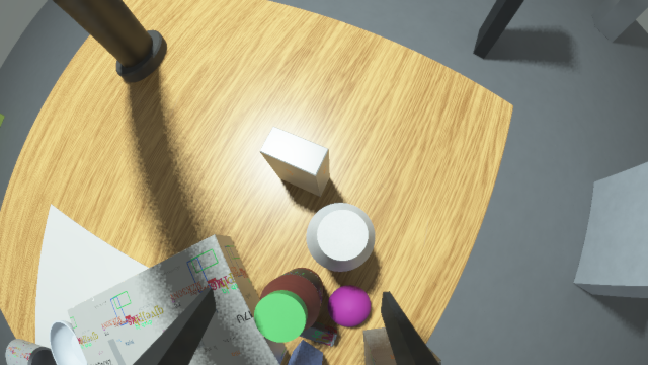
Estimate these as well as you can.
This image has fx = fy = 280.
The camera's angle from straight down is 13°.
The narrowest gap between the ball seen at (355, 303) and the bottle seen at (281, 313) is 0.6 centimetres.
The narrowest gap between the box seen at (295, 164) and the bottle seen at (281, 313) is 7.3 centimetres.
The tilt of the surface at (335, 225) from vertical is 90°.
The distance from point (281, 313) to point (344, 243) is 5.5 centimetres.
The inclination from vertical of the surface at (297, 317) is 90°.
